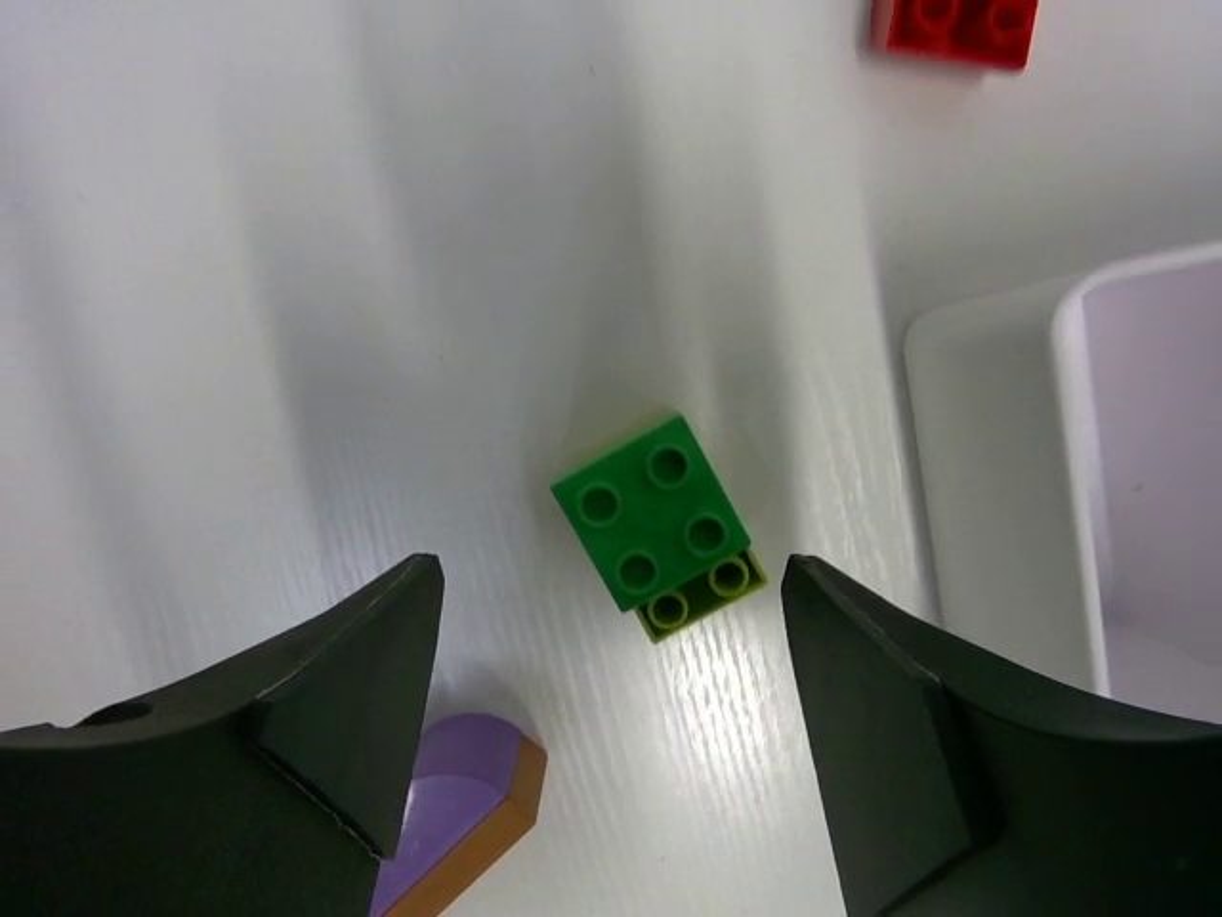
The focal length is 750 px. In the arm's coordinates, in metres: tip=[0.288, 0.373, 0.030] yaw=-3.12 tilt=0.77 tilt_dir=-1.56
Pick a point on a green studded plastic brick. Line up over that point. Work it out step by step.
Green studded plastic brick: pixel (652, 514)
Going straight down, the gripper lands at: (610, 568)
Offset right in the image: about 0.009 m
Offset up in the image: about 0.011 m
Image right, in the arm's axes = (cos(yaw), sin(yaw)) = (cos(-3.12), sin(-3.12)) = (-1.000, -0.022)
Image up, in the arm's axes = (-sin(yaw), cos(yaw)) = (0.022, -1.000)
Move = offset right * image right + offset up * image up = 0.009 * (-1.000, -0.022) + 0.011 * (0.022, -1.000) = (-0.009, -0.011) m
New position = tip + move = (0.288, 0.373) + (-0.009, -0.011) = (0.279, 0.362) m
Distance to move = sqrt((-0.009)^2 + (-0.011)^2) = 0.014 m
Lined up already (within 0.02 m)? 0.014 < 0.02, so yes
